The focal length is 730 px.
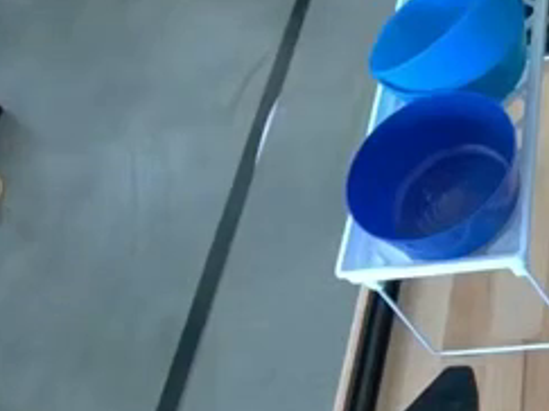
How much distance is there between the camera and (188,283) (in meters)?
2.191

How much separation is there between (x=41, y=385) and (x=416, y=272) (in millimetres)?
2052

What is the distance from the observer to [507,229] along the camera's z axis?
17.39 inches

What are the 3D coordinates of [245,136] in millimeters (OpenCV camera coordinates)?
(-78, -215, 2458)

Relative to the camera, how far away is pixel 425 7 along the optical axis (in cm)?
57.0

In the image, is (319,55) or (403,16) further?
(319,55)

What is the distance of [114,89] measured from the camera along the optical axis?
3.114 m

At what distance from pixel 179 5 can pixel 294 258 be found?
1.610 m

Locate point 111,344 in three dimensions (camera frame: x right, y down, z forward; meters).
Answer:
(-0.447, 0.402, 2.229)

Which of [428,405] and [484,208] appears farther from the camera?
[484,208]

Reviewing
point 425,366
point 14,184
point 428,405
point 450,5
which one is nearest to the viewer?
point 428,405

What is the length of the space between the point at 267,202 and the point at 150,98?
3.005ft

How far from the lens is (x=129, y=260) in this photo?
2413 mm

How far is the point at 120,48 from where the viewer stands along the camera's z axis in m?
3.291

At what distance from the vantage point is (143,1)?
342.9 centimetres

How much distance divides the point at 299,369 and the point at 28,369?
100.5cm

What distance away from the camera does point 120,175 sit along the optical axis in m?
2.734

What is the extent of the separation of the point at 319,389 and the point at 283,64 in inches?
49.56

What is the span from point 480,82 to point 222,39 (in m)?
2.480

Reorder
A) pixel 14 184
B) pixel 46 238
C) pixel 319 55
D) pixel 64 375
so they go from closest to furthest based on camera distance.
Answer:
pixel 64 375 → pixel 319 55 → pixel 46 238 → pixel 14 184

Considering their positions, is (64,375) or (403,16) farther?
(64,375)

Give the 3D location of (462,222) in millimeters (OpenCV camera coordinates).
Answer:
(113, 10, 434)

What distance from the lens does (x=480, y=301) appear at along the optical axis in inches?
23.84
